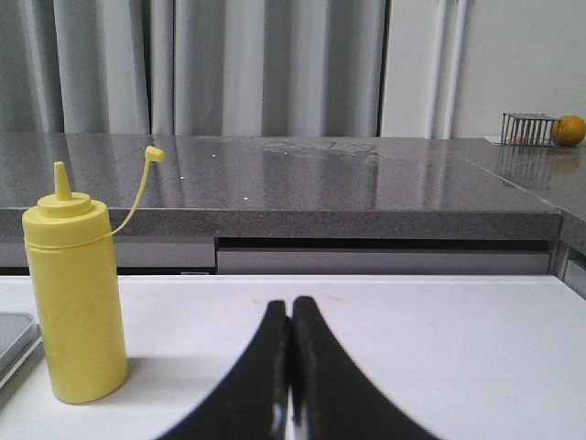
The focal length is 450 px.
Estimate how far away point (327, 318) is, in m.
0.509
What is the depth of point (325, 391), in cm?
7.3
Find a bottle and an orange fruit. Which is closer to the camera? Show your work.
Bottle: at (68, 229), depth ≈ 31.9 cm
Orange fruit: at (569, 130), depth ≈ 104.3 cm
Compare the depths: 31.9 < 104.3
Closer: bottle
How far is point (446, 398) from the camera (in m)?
0.392
